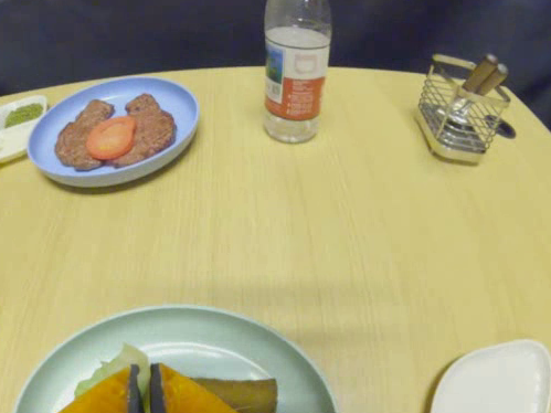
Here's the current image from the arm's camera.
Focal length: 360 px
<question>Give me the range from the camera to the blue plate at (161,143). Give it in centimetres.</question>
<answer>approx. 35 cm</answer>
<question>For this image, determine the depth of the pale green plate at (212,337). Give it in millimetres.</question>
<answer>approx. 219 mm</answer>
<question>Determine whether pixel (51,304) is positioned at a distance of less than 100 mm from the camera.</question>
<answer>nope</answer>
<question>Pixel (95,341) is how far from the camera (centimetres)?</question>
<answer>approx. 20 cm</answer>
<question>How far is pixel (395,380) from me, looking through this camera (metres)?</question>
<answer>approx. 0.21 m</answer>
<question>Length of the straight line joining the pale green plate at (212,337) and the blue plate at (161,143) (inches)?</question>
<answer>approx. 9 in</answer>
